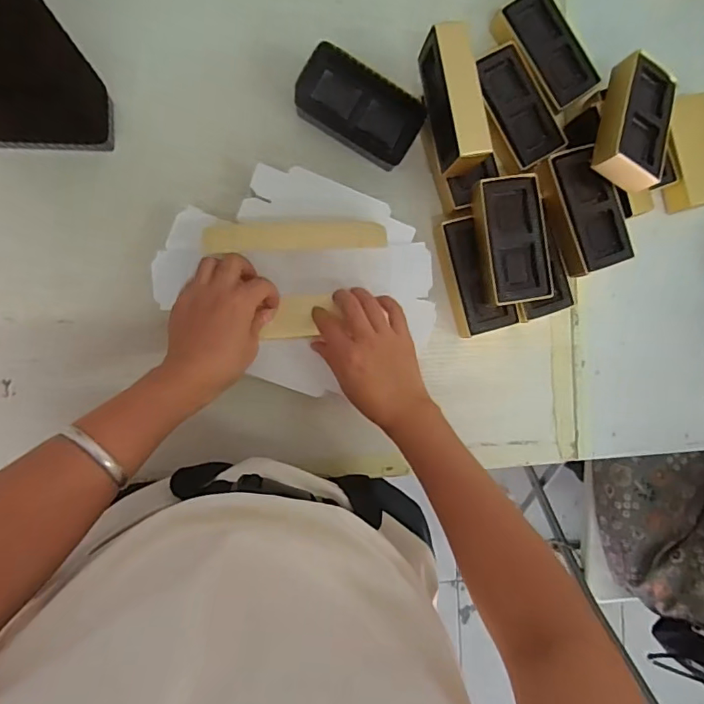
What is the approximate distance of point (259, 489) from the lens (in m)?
0.361

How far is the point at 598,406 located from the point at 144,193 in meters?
0.509

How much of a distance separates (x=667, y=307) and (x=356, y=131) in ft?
1.275

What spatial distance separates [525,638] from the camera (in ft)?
1.027

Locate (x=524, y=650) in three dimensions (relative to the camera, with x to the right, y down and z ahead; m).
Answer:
(0.106, 0.183, 0.312)

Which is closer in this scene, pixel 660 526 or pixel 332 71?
pixel 332 71

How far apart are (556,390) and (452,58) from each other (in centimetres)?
33.8

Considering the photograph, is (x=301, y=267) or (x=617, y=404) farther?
(x=617, y=404)

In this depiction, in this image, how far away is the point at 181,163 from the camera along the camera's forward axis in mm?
486

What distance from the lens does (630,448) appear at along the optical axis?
0.547 m

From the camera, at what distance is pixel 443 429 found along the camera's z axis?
1.345 ft

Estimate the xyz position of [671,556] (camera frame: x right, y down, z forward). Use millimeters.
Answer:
(472, 301, 741)

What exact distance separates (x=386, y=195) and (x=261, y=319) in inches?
7.14

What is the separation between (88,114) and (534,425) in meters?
0.504

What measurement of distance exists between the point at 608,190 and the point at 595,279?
0.099 metres

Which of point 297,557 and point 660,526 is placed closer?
point 297,557

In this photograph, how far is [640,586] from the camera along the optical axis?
0.778 meters

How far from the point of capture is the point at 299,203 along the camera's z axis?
47.3 cm

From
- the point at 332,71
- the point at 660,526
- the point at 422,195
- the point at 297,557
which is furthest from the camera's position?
the point at 660,526

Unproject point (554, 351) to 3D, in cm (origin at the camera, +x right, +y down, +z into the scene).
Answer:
(21.7, -0.1, 53.6)

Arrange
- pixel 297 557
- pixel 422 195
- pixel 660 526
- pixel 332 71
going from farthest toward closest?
pixel 660 526 → pixel 422 195 → pixel 332 71 → pixel 297 557

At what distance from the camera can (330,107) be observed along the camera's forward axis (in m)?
0.467

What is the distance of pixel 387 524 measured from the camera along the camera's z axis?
1.365 feet
